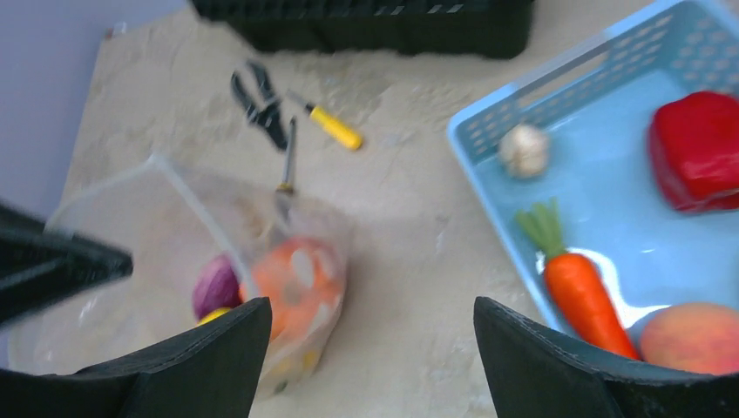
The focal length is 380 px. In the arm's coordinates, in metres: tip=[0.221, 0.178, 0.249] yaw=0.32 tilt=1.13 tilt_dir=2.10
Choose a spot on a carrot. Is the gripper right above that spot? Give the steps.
Carrot: pixel (576, 287)
Where the gripper would land: (475, 331)
Offset right in the picture ≈ 0.088 m
Offset up in the picture ≈ 0.029 m
Picture right, in the arm's axes = (cos(yaw), sin(yaw)) = (cos(0.32), sin(0.32)) = (0.949, 0.315)
Picture up, in the arm's axes = (-sin(yaw), cos(yaw)) = (-0.315, 0.949)
Move = offset right × picture right + offset up × picture up = 0.088 × (0.949, 0.315) + 0.029 × (-0.315, 0.949) = (0.074, 0.055) m
New position = tip + move = (0.221, 0.178) + (0.074, 0.055) = (0.295, 0.233) m
Distance to move = √(0.074² + 0.055²) = 0.092 m
Lined up (within 0.02 m)? 0.092 ≥ 0.02, so no
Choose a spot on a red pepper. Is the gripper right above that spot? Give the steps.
Red pepper: pixel (694, 130)
Where the gripper would land: (475, 331)
Offset right in the picture ≈ 0.182 m
Offset up in the picture ≈ 0.133 m
Picture right, in the arm's axes = (cos(yaw), sin(yaw)) = (cos(0.32), sin(0.32)) = (0.949, 0.315)
Picture up, in the arm's axes = (-sin(yaw), cos(yaw)) = (-0.315, 0.949)
Move = offset right × picture right + offset up × picture up = 0.182 × (0.949, 0.315) + 0.133 × (-0.315, 0.949) = (0.131, 0.184) m
New position = tip + move = (0.221, 0.178) + (0.131, 0.184) = (0.352, 0.362) m
Distance to move = √(0.131² + 0.184²) = 0.226 m
Lined up (within 0.02 m)? 0.226 ≥ 0.02, so no
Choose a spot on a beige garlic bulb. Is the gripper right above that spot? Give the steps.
Beige garlic bulb: pixel (525, 143)
Where the gripper would land: (475, 331)
Offset right in the picture ≈ 0.067 m
Offset up in the picture ≈ 0.156 m
Picture right, in the arm's axes = (cos(yaw), sin(yaw)) = (cos(0.32), sin(0.32)) = (0.949, 0.315)
Picture up, in the arm's axes = (-sin(yaw), cos(yaw)) = (-0.315, 0.949)
Move = offset right × picture right + offset up × picture up = 0.067 × (0.949, 0.315) + 0.156 × (-0.315, 0.949) = (0.014, 0.169) m
New position = tip + move = (0.221, 0.178) + (0.014, 0.169) = (0.235, 0.347) m
Distance to move = √(0.014² + 0.169²) = 0.170 m
Lined up (within 0.02 m)? 0.170 ≥ 0.02, so no
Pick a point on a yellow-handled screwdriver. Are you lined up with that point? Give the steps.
Yellow-handled screwdriver: pixel (335, 126)
Where the gripper would land: (475, 331)
Offset right in the picture ≈ -0.137 m
Offset up in the picture ≈ 0.238 m
Picture right, in the arm's axes = (cos(yaw), sin(yaw)) = (cos(0.32), sin(0.32)) = (0.949, 0.315)
Picture up, in the arm's axes = (-sin(yaw), cos(yaw)) = (-0.315, 0.949)
Move = offset right × picture right + offset up × picture up = -0.137 × (0.949, 0.315) + 0.238 × (-0.315, 0.949) = (-0.205, 0.183) m
New position = tip + move = (0.221, 0.178) + (-0.205, 0.183) = (0.016, 0.361) m
Distance to move = √((-0.205)² + 0.183²) = 0.275 m
Lined up (within 0.02 m)? 0.275 ≥ 0.02, so no
